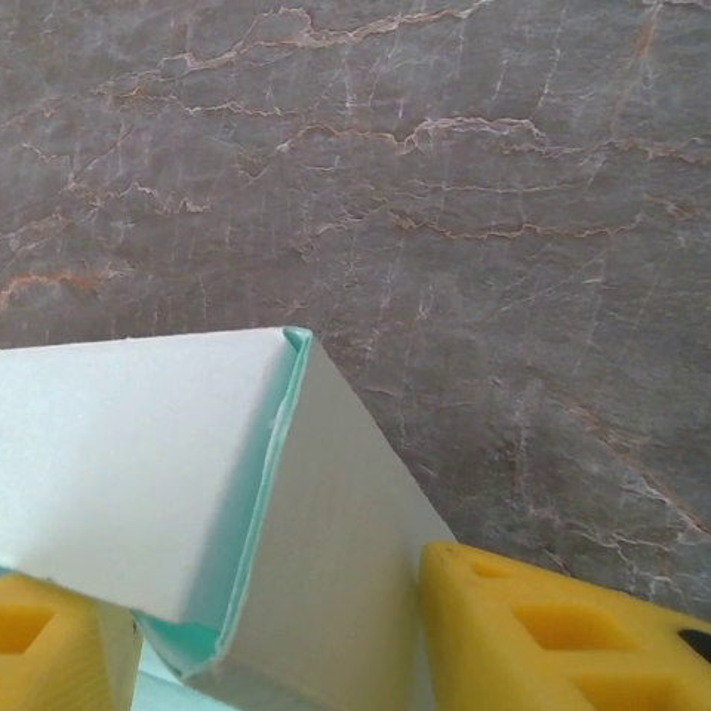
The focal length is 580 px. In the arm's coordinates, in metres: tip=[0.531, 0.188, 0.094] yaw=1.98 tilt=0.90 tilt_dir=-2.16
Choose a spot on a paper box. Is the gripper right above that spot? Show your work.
Paper box: pixel (200, 482)
Spot straight below the gripper: (436, 545)
Offset right in the image ≈ 0.007 m, after correcting for the viewing angle (in raw pixels, the point is left of the landing spot)
Offset up in the image ≈ 0.012 m
Image right, in the arm's axes = (cos(yaw), sin(yaw)) = (cos(1.98), sin(1.98)) = (-0.398, 0.917)
Image up, in the arm's axes = (-sin(yaw), cos(yaw)) = (-0.917, -0.398)
Move = offset right × image right + offset up × image up = 0.007 × (-0.398, 0.917) + 0.012 × (-0.917, -0.398) = (-0.014, 0.002) m
Goal = tip + move = (0.531, 0.188) + (-0.014, 0.002) = (0.517, 0.190) m
Length of the move = √((-0.014)² + 0.002²) = 0.014 m
Lined up (within 0.02 m)? 0.014 < 0.02, so yes
